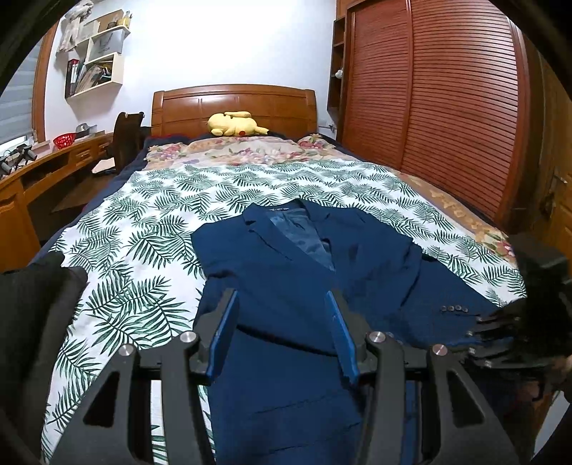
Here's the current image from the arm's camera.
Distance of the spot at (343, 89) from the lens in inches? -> 54.6 inches
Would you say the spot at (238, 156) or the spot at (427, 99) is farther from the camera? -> The spot at (238, 156)
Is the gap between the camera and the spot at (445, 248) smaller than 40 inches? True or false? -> True
